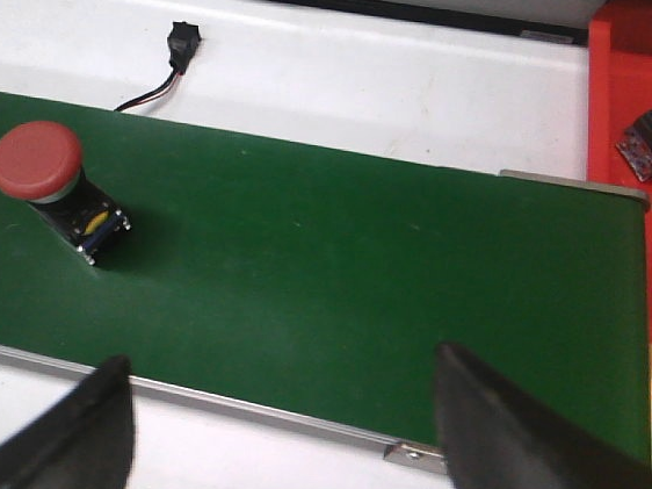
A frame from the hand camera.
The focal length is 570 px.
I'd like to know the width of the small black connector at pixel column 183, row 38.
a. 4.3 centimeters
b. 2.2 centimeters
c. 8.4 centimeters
b
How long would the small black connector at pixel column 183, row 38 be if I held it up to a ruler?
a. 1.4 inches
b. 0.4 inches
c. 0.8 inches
a
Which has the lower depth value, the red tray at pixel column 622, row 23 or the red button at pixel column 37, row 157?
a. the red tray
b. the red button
b
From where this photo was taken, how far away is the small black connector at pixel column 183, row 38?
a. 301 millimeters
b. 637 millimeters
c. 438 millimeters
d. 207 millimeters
c
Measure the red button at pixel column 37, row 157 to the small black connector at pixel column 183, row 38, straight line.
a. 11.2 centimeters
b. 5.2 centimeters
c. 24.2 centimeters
c
